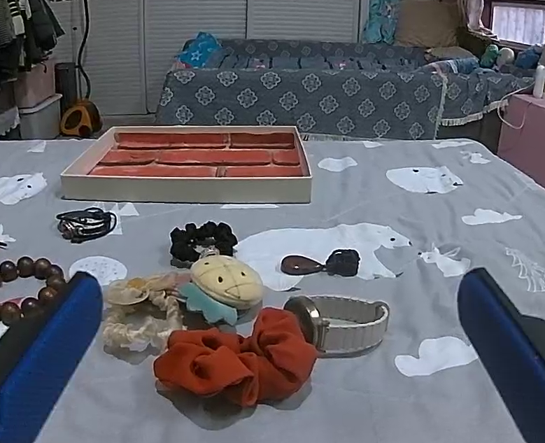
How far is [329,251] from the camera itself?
0.44 meters

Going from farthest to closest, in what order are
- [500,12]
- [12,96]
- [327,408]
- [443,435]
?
[500,12] → [12,96] → [327,408] → [443,435]

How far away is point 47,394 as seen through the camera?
0.08 meters

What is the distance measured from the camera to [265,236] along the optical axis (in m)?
0.47

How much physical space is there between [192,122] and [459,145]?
1295 mm

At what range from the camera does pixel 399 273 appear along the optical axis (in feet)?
1.30

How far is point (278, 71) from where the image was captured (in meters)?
1.74

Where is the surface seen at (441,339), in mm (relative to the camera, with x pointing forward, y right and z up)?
(308, 128, -95)

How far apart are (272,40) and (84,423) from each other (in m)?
3.57

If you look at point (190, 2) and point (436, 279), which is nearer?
point (436, 279)

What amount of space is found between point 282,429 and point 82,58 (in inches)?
152.64

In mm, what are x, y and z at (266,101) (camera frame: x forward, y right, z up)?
(1787, -24, 507)

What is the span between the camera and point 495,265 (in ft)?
1.28

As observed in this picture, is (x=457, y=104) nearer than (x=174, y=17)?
Yes

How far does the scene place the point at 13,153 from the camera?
2.185ft

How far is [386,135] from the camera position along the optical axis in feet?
6.26

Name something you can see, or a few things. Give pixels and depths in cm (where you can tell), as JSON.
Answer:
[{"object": "watch", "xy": [345, 322]}, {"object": "scrunchie", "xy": [238, 362], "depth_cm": 24.5}]

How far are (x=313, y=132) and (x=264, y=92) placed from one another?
282 millimetres
